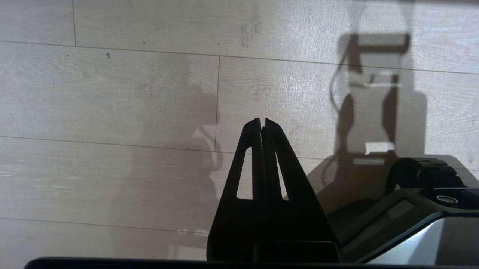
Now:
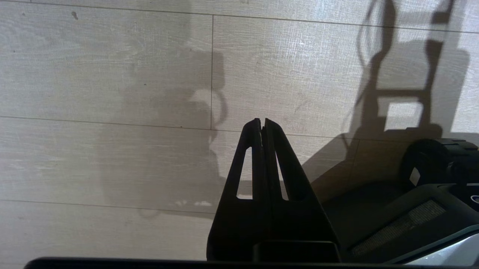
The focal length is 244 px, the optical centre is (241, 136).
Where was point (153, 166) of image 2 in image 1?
[161, 185]
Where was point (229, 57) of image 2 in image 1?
[231, 89]
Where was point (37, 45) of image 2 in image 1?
[74, 79]
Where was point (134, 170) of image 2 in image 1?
[143, 189]
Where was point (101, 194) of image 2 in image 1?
[109, 213]
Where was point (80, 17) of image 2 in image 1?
[112, 57]
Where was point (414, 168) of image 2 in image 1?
[396, 184]
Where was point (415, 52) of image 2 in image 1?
[384, 86]
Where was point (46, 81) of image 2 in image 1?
[76, 108]
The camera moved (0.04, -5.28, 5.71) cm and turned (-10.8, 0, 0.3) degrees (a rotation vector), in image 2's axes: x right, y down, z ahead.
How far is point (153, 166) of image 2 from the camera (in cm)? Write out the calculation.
Same point in image 1: (161, 185)
Lens distortion: small
Corrected for the turn = (161, 185) rotated by (10.8, 0, -0.3) degrees = (163, 139)
Disparity in y = 139 - 166 = -27 px
Pixels from centre = 139 - 136 = 3 px
Depth = (focal length × move down - pixels from centre × move ahead) / disparity = (244 × (-5.28) - 3 × 5.71) / (-27) = (-1288.32 - 17.13) / (-27) = -1305.45 / (-27) = 48.4 cm
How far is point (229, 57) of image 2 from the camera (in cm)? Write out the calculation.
Same point in image 1: (231, 89)
Lens distortion: small
Corrected for the turn = (231, 89) rotated by (10.8, 0, -0.3) degrees = (230, 39)
Disparity in y = 39 - 57 = -18 px
Pixels from centre = 39 - 136 = -97 px
Depth = (focal length × move down - pixels from centre × move ahead) / disparity = (244 × (-5.28) - (-97) × 5.71) / (-18) = (-1288.32 - (-553.87)) / (-18) = -734.45 / (-18) = 40.8 cm
